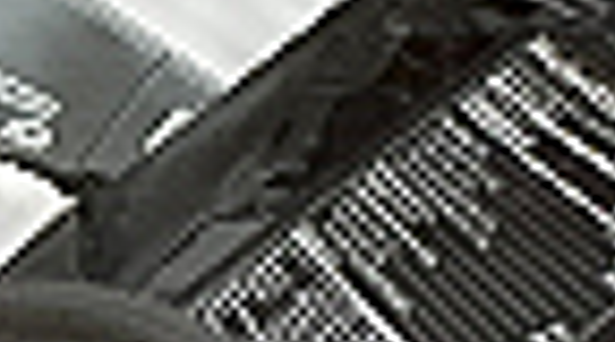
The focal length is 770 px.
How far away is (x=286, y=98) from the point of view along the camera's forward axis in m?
0.251

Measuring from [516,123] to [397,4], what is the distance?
58 mm

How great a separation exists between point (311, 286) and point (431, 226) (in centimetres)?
3.7

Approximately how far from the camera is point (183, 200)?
0.788 ft

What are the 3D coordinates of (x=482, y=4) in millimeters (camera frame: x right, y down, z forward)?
(54, -53, 257)

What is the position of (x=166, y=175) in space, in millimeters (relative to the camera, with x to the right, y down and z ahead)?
(-46, 1, 245)

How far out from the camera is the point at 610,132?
0.228m

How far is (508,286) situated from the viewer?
212 mm

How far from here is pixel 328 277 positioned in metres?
0.221

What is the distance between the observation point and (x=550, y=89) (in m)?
0.238

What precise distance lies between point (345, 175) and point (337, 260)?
0.090 ft

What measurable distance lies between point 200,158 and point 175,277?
4.1cm

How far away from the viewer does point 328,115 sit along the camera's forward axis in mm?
246

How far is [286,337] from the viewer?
0.704 ft

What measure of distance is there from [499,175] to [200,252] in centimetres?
8.8

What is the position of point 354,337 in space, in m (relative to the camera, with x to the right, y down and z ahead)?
(0.012, 0.044, 0.211)

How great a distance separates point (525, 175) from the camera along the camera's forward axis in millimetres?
227

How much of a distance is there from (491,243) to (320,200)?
48 millimetres
